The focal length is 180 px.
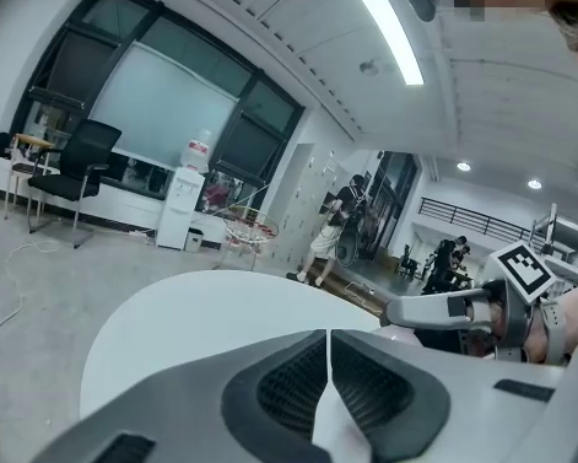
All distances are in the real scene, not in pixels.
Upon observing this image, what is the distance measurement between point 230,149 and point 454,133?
3.07 meters

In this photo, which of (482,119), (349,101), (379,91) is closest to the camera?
(482,119)

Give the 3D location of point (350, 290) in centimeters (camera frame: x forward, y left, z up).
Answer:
(238.5, -83.2, -82.1)

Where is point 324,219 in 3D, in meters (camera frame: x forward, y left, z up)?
(2.953, -0.568, 0.202)

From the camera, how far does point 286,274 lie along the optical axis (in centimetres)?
245.1

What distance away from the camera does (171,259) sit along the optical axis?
1.71 m

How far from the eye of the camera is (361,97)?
7.763ft

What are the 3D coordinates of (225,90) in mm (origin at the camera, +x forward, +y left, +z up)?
(2226, 936, 1911)

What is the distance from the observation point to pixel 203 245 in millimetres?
2405

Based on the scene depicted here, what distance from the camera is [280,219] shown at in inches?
99.81

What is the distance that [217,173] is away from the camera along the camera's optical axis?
2.55 meters

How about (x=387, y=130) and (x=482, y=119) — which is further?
(x=387, y=130)

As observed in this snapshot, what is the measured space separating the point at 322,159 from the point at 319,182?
0.34 meters

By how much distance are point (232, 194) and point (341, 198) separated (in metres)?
1.63

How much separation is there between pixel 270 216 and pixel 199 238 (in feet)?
3.38

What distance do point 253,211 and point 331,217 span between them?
1.36m

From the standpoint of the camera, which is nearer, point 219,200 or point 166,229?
point 166,229

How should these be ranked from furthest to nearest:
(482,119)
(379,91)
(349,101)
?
1. (349,101)
2. (379,91)
3. (482,119)

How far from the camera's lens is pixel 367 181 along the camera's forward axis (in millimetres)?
3992

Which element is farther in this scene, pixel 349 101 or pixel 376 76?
pixel 349 101

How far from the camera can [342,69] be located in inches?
78.30

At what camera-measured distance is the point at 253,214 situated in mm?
2994

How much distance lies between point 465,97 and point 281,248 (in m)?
3.06
